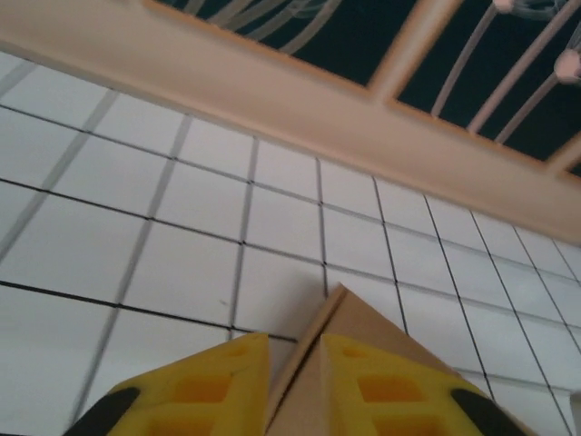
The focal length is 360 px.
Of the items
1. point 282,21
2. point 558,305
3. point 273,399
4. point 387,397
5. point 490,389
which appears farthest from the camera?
point 558,305

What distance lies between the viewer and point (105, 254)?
1.071 feet

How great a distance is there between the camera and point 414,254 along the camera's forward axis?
496 mm

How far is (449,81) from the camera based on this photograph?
0.506 meters

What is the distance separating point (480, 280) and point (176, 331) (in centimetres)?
43.0

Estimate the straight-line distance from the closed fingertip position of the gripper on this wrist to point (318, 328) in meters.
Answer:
0.219

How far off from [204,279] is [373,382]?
0.973ft

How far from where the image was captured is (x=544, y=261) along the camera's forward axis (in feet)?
2.045

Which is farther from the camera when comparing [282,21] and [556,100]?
[556,100]

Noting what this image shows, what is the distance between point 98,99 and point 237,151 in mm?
186

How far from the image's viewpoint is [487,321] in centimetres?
46.7

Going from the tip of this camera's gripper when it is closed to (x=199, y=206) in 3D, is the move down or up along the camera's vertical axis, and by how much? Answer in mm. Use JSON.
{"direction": "up", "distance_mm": 49}

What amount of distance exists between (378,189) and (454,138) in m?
0.151

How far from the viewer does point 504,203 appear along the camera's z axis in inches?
26.52

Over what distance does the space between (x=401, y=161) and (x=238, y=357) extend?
583 mm

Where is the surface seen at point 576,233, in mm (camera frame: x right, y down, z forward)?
(591, 28, 731)

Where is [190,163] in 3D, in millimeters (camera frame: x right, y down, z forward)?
(-122, -69, 443)

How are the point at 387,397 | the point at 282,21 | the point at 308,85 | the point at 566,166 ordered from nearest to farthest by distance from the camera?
the point at 387,397
the point at 282,21
the point at 308,85
the point at 566,166

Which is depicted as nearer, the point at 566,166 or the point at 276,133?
the point at 276,133

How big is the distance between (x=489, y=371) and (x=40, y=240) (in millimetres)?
489

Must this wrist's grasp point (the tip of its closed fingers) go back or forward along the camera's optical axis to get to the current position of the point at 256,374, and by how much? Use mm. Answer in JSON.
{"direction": "back", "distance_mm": 25}

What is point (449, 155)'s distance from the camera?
598 mm

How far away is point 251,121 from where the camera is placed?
554 mm

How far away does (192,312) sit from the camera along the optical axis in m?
0.324

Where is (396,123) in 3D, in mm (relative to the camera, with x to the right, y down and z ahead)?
(167, -150, 555)

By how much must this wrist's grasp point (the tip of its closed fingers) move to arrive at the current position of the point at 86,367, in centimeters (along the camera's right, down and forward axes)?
(-15.2, 7.6, 17.1)

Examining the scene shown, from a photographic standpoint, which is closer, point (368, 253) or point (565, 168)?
point (368, 253)
